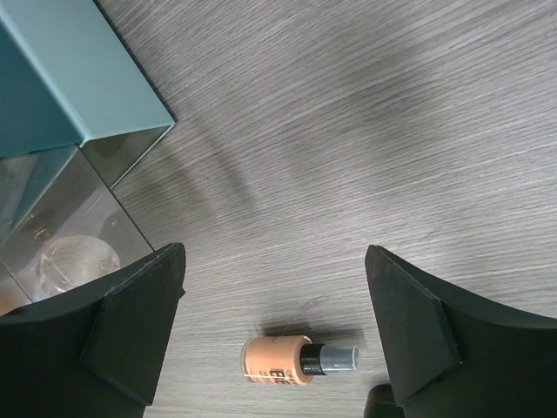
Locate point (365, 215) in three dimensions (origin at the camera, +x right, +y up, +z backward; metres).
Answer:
(0.057, -0.005, -0.228)

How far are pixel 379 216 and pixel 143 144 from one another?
19.3 cm

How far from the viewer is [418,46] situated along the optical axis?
0.183 metres

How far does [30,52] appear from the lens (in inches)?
7.44

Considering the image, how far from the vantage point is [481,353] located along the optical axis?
6.4 centimetres

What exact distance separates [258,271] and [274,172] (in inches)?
3.41

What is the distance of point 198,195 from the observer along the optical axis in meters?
0.280

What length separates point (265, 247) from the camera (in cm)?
27.0

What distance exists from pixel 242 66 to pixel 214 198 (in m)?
0.102

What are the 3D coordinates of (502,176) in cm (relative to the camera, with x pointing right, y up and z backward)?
(12.4, 1.8, -18.8)

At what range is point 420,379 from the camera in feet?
0.300

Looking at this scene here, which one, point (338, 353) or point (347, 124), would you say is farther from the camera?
point (338, 353)

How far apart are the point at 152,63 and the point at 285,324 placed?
23.3cm

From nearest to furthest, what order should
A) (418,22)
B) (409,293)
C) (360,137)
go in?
(409,293) < (418,22) < (360,137)

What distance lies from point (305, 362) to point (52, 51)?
0.267 m

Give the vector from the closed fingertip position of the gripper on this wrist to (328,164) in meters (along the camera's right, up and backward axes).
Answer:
(0.035, 0.047, -0.077)

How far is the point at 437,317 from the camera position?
0.082 metres

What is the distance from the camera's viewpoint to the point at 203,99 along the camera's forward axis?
9.75 inches

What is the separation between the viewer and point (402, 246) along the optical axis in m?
0.225

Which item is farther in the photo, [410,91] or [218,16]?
[218,16]

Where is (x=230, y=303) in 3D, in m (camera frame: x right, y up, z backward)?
(-0.045, -0.085, -0.307)

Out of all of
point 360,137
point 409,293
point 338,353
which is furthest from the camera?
point 338,353

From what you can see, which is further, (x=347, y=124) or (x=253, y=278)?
(x=253, y=278)

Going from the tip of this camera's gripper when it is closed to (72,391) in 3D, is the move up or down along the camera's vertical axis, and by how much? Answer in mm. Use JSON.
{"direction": "down", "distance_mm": 21}

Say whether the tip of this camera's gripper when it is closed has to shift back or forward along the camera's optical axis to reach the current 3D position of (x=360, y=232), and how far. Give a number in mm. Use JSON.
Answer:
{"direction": "forward", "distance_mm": 84}

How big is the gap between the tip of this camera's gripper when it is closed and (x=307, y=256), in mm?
112

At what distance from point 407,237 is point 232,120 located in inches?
5.68
